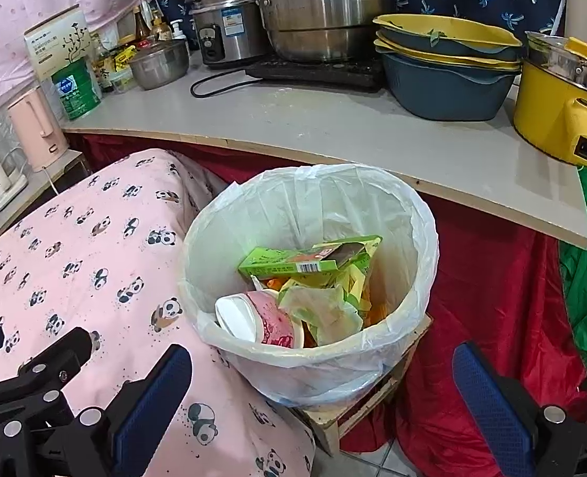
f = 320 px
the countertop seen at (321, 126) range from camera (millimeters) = 448
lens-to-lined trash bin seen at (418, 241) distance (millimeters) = 286
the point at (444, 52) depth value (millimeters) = 331
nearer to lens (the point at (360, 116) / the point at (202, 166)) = point at (360, 116)
